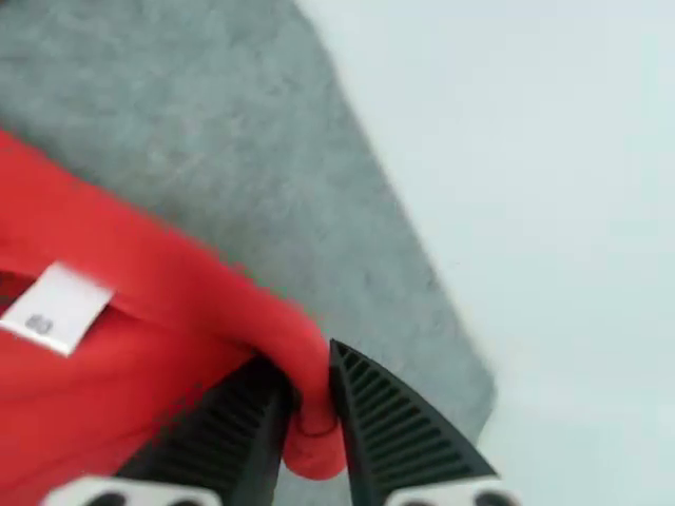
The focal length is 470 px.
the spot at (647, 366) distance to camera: 42.3 cm.
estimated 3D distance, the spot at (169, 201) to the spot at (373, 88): 18.8 cm.
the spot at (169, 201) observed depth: 24.2 cm.
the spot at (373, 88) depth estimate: 35.9 cm.
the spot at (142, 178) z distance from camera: 23.2 cm.
